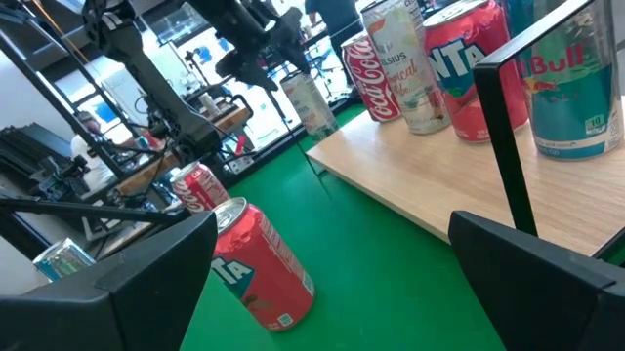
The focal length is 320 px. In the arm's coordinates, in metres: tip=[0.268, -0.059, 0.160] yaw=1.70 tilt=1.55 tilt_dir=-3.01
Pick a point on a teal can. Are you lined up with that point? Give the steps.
Teal can: pixel (575, 93)
Going straight down, the gripper lands: below the picture
Error right in the picture: about 0.155 m
Error up in the picture: about 0.111 m
Picture right, in the arm's axes = (cos(yaw), sin(yaw)) = (cos(1.70), sin(1.70)) = (-0.129, 0.992)
Picture up, in the arm's axes = (-sin(yaw), cos(yaw)) = (-0.992, -0.129)
Move = error right * picture right + error up * picture up = 0.155 * (-0.129, 0.992) + 0.111 * (-0.992, -0.129) = (-0.130, 0.139) m
Goal = tip + move = (0.268, -0.059) + (-0.130, 0.139) = (0.138, 0.080) m
Length of the move = sqrt((-0.130)^2 + 0.139^2) = 0.190 m
Lined up (within 0.02 m)? 0.190 >= 0.02, so no
